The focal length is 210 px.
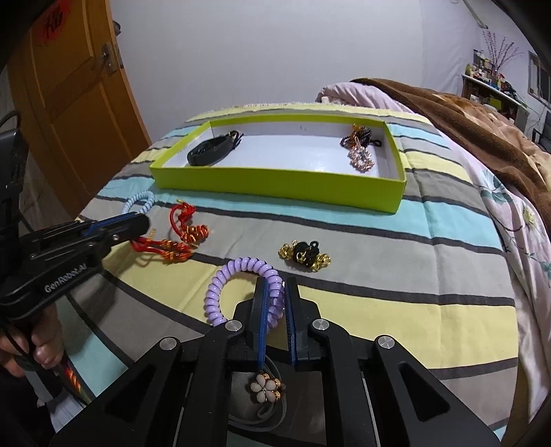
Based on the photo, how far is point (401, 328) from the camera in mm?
102

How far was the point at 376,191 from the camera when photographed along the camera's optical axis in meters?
0.153

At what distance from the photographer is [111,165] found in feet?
3.008

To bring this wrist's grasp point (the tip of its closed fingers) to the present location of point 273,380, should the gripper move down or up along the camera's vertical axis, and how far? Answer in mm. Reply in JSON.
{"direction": "down", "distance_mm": 36}

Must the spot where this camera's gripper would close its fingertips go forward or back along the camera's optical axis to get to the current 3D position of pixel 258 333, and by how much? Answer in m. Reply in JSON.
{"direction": "back", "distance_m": 0.059}

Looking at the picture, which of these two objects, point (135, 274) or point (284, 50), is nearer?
point (135, 274)

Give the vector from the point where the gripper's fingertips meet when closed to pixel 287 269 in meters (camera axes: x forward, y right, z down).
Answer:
(0.015, 0.008, -0.010)

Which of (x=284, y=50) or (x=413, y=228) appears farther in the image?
(x=284, y=50)

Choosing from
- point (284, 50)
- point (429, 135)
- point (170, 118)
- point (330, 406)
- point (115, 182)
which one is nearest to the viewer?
point (330, 406)

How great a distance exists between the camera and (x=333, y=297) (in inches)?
4.95

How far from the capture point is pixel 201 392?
0.138 feet

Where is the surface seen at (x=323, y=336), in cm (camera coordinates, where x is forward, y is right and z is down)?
(6.7, 1.7, 3.7)

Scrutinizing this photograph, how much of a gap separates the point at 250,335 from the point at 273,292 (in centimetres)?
5.2

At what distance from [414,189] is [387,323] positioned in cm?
14.0

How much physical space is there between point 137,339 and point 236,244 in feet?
0.360

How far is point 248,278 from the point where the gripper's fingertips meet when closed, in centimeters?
2.3

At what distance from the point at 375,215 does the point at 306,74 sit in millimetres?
1320

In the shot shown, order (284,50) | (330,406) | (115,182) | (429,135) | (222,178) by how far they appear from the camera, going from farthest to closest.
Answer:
(284,50), (115,182), (429,135), (222,178), (330,406)

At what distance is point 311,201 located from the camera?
0.608ft

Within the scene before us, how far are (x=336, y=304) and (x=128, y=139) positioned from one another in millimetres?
1184

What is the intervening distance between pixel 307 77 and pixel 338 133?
116.7 cm

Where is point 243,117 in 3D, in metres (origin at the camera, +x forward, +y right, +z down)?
(0.295, -0.048, -0.178)

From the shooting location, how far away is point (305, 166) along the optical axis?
8.85 inches

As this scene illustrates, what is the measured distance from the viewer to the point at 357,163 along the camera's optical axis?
21.4cm

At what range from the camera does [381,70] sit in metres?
1.038

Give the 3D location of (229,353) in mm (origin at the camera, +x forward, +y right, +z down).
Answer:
(63, -15, 42)

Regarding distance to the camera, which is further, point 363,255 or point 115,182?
point 115,182
